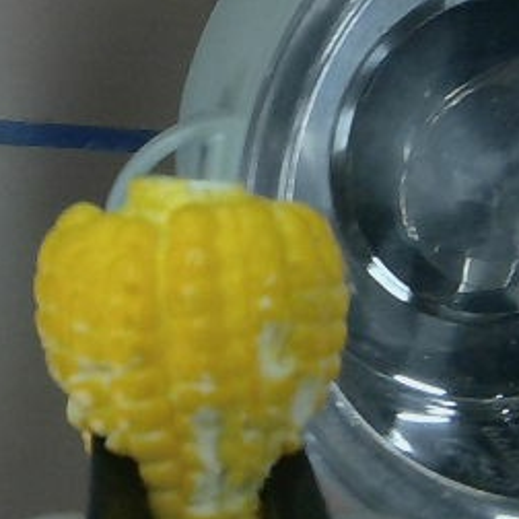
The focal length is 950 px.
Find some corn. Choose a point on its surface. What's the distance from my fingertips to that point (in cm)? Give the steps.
Where the fingertips would meet: at (190, 474), depth ≈ 16.0 cm
Corn: at (190, 303), depth ≈ 13.7 cm
Ahead = object depth - fingertip depth = 13.7 - 16.0 = -2.3 cm
Right of the fingertips ≈ -0.2 cm
Down from the fingertips ≈ -3.3 cm
Straight-line distance = √(ahead² + right² + down²) = √((-2.3)² + (-0.2)² + (-3.3)²) = 4.0 cm
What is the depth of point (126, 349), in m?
0.137
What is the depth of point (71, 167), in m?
0.373
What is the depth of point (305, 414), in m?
0.143
